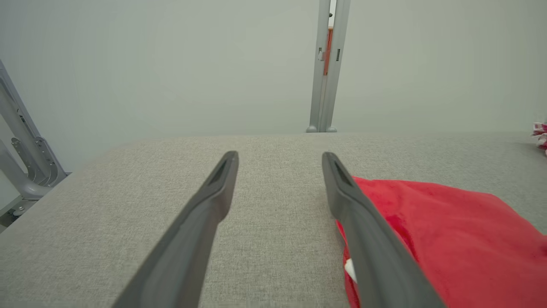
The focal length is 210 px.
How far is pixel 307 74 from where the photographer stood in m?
0.669

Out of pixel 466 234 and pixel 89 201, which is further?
pixel 89 201

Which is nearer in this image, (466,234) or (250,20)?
(466,234)

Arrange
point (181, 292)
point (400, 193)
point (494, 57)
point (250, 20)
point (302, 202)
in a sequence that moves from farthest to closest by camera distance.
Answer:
point (494, 57), point (250, 20), point (302, 202), point (400, 193), point (181, 292)

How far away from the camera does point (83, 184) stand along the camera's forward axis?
1.000 ft

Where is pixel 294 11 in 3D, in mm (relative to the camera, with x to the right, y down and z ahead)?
(58, -375, 580)

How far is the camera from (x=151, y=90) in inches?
26.21

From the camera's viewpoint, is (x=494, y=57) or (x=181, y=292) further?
(x=494, y=57)

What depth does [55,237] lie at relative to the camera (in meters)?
0.221

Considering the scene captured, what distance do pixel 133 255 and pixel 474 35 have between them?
3.182 feet

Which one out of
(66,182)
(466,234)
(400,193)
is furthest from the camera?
(66,182)

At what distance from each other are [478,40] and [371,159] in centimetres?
66.2

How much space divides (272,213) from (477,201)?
0.216m

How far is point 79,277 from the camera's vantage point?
0.595ft

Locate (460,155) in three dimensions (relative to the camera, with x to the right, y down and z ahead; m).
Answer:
(0.320, 0.017, 0.350)

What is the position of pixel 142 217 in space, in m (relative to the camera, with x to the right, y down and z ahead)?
(-0.154, 0.085, 0.241)

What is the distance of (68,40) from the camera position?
0.577m

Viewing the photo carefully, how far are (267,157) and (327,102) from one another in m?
0.445

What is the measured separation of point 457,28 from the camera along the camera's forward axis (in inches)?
23.78

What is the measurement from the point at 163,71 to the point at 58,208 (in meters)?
0.494

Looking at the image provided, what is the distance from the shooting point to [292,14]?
1.915 feet

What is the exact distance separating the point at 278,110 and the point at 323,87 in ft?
0.543

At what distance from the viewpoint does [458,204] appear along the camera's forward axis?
20.9 centimetres
